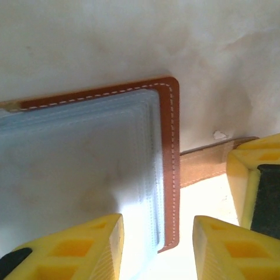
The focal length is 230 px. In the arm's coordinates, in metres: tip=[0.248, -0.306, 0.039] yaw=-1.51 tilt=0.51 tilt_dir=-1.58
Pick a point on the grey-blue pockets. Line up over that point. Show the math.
Grey-blue pockets: at (62, 158)
Where the gripper would land: (145, 206)
Gap right in the picture ≈ -0.030 m
Gap up in the picture ≈ 0.034 m
Picture right, in the arm's axes = (cos(yaw), sin(yaw)) = (cos(-1.51), sin(-1.51)) = (0.061, -0.998)
Picture up, in the arm's axes = (-sin(yaw), cos(yaw)) = (0.998, 0.061)
Move = gap right · picture right + gap up · picture up = -0.030 · (0.061, -0.998) + 0.034 · (0.998, 0.061) = (0.032, 0.032) m
New position = tip + move = (0.248, -0.306) + (0.032, 0.032) = (0.280, -0.274) m
Distance to move = √(0.032² + 0.032²) = 0.045 m
Lined up already (within 0.02 m)? 0.045 ≥ 0.02, so no
